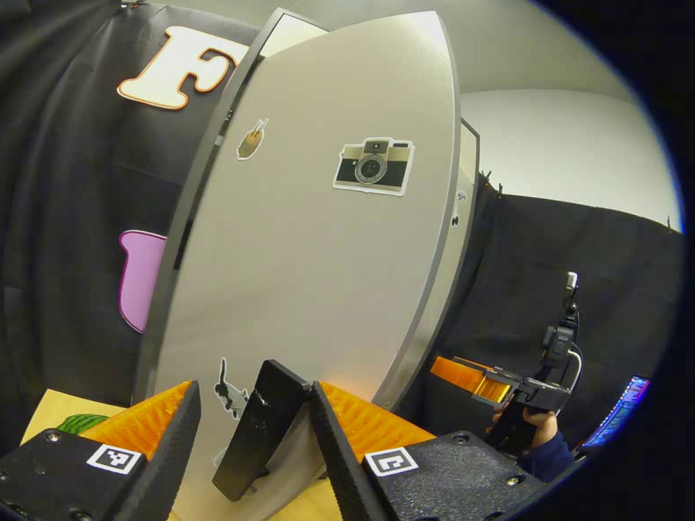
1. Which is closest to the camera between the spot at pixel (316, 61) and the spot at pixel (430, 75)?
The spot at pixel (430, 75)
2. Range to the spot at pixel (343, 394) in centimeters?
11.7 centimeters
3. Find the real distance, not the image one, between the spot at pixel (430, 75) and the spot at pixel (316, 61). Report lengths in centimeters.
12.4 centimeters
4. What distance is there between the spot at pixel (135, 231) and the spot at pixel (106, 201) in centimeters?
9.9 centimeters
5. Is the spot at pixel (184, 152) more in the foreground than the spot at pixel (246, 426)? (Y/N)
N
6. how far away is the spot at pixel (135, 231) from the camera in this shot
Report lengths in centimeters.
45.9 centimeters
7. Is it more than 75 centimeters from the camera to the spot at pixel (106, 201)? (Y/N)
N
